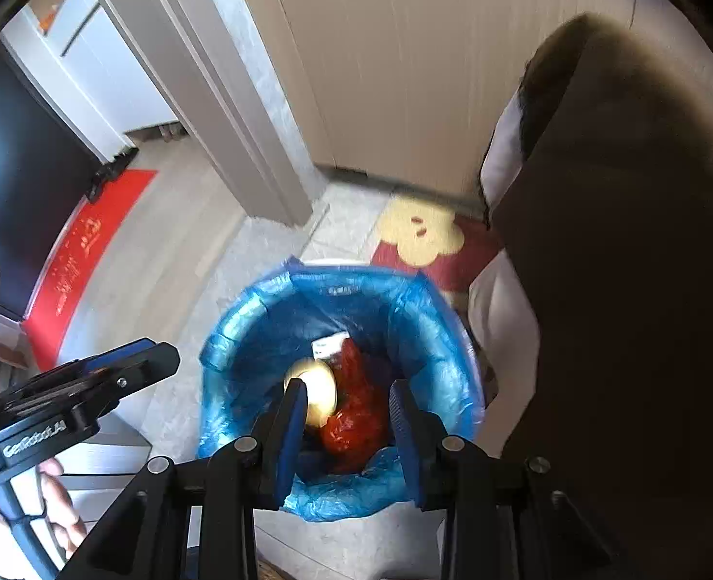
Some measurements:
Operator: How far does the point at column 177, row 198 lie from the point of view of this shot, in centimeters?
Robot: Approximately 80.3 cm.
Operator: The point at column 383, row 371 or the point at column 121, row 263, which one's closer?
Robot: The point at column 383, row 371.
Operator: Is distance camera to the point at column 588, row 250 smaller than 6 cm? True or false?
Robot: False.
